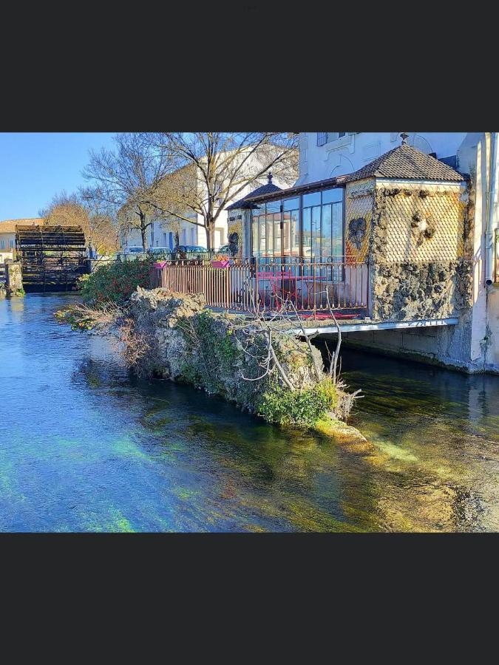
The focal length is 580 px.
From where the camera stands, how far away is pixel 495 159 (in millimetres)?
13297

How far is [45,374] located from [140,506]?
8.22 meters

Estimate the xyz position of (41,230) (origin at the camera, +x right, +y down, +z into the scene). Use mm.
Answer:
(-13814, -6735, 38719)

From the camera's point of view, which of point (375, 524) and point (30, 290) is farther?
point (30, 290)

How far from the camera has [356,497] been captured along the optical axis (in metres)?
7.61

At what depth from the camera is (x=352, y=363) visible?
16.1m

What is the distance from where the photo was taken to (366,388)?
1352 centimetres

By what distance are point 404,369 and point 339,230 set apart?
401 centimetres

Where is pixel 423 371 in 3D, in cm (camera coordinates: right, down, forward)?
(445, 99, 1498)

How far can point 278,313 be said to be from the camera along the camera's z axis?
1162 cm

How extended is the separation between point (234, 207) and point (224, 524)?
13788 mm

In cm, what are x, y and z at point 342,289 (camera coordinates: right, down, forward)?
(229, -106, 1438)

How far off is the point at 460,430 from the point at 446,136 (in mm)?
7615

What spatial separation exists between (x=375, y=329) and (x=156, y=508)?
728 centimetres

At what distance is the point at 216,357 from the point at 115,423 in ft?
9.04

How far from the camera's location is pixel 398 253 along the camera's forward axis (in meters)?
13.3

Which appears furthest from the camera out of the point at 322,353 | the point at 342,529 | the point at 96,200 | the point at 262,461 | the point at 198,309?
the point at 96,200

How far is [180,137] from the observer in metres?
26.1

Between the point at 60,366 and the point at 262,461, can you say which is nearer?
the point at 262,461

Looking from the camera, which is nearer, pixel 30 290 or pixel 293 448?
pixel 293 448

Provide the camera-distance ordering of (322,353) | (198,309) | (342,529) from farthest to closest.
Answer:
(322,353), (198,309), (342,529)

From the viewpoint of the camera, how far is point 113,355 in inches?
667

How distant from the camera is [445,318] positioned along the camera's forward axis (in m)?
14.1
